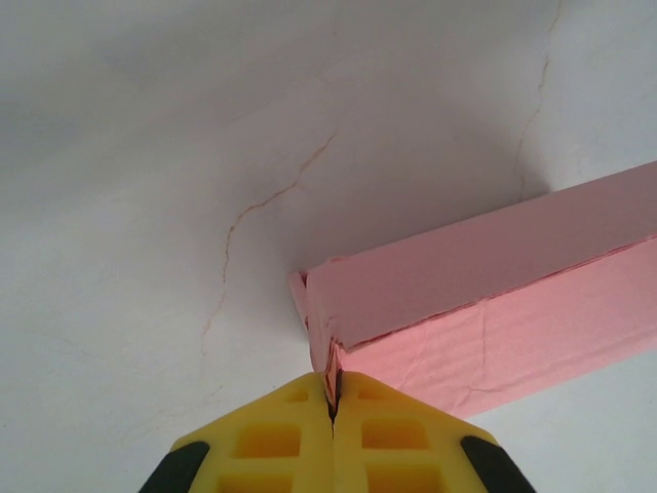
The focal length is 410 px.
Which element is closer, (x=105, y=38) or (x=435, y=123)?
(x=105, y=38)

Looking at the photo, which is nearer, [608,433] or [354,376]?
[354,376]

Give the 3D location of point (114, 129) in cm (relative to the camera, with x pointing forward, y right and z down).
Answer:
(18.0, -9.6, -5.2)

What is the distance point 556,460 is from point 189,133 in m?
0.282

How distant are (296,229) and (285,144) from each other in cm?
4.2

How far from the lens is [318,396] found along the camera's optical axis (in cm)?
7.9

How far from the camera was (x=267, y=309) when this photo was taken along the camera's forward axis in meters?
0.202

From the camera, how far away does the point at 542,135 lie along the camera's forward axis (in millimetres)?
220

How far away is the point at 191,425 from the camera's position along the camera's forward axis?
0.201m

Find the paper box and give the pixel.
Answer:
(494, 298)

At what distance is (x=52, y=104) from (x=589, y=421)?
338 mm

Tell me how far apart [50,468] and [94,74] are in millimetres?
184

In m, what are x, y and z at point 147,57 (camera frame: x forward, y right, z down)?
(0.179, -0.081, -0.085)

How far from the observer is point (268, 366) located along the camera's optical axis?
0.673 ft

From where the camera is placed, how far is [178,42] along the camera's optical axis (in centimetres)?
18.1

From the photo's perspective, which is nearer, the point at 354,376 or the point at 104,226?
the point at 354,376

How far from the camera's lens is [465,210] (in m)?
0.216

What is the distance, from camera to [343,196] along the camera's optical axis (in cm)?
20.3
